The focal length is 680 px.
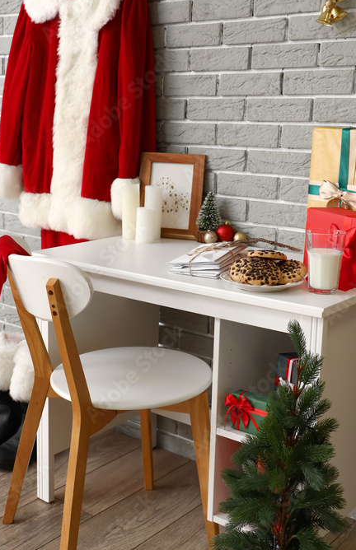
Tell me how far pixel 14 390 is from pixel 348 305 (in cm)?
124

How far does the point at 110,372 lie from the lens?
1.83 meters

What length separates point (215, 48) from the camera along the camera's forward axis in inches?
86.0

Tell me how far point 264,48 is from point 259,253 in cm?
74

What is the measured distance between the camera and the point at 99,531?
198 cm

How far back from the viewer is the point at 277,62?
206cm

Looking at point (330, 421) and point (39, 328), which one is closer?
point (330, 421)

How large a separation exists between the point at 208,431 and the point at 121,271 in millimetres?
509

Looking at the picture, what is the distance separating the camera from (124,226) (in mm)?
2265

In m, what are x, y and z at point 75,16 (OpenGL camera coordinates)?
(-0.36, 0.90, -2.36)

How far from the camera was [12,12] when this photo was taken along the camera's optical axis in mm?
2711

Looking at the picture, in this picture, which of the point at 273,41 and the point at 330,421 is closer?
the point at 330,421

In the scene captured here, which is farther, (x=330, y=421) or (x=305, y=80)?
(x=305, y=80)

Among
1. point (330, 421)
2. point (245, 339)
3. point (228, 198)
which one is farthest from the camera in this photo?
point (228, 198)

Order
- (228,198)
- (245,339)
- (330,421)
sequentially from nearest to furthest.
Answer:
1. (330,421)
2. (245,339)
3. (228,198)

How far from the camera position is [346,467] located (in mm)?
1796

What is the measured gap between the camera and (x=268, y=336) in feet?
6.35

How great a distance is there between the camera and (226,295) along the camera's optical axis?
1.64m

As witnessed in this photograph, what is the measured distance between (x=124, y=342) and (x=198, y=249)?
1.81 ft

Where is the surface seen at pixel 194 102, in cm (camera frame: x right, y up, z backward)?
(6, 58, -227)

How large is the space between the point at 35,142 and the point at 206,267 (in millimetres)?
1098

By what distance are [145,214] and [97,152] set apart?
1.08 feet

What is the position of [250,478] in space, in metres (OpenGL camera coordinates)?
(0.15, -0.42, -1.41)
